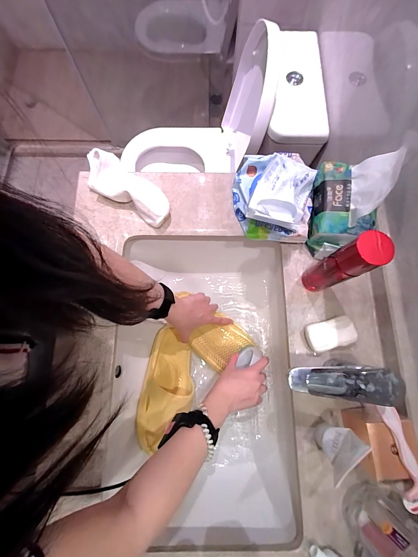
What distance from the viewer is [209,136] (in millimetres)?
1088

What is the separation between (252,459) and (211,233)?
47.9cm

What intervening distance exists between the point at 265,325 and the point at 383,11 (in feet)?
2.92

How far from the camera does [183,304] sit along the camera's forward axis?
0.47 meters

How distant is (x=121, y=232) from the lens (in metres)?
0.48

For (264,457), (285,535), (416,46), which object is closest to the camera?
(285,535)

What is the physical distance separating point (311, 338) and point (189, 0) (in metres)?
1.94

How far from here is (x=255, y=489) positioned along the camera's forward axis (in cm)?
47.3

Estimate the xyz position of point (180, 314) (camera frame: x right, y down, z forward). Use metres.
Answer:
(-0.053, 0.067, 0.455)

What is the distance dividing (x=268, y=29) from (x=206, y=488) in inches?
43.25

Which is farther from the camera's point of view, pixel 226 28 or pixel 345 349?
pixel 226 28

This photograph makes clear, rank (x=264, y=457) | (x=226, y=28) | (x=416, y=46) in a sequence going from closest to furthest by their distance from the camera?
(x=264, y=457), (x=416, y=46), (x=226, y=28)

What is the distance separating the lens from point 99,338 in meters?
0.43

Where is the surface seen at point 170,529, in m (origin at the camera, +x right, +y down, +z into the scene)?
(-0.065, 0.427, 0.414)

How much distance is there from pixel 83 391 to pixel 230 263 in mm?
387

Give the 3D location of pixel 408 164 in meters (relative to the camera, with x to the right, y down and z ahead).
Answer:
(0.328, -0.188, 0.401)

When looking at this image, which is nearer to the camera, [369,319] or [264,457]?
[369,319]

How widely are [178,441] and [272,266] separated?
400 mm

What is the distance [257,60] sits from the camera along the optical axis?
0.78 metres

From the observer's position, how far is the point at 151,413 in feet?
1.53

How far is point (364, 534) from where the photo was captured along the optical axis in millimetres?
351

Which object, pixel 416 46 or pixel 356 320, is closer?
pixel 356 320

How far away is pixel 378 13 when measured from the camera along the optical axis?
0.67 m
